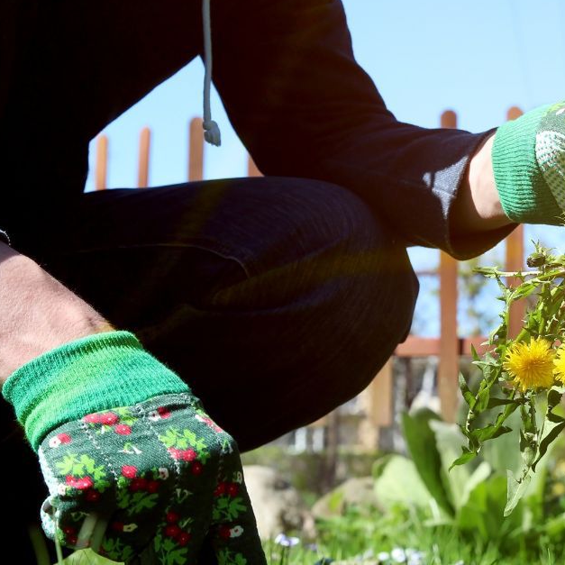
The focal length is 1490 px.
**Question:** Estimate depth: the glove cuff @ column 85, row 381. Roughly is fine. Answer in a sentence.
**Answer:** The camera sees the glove cuff @ column 85, row 381 at a depth of 859 mm.

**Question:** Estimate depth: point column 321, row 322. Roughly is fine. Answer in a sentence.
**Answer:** The camera sees point column 321, row 322 at a depth of 1198 mm.

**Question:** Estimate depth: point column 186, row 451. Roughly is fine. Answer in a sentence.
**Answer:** The camera sees point column 186, row 451 at a depth of 851 mm.

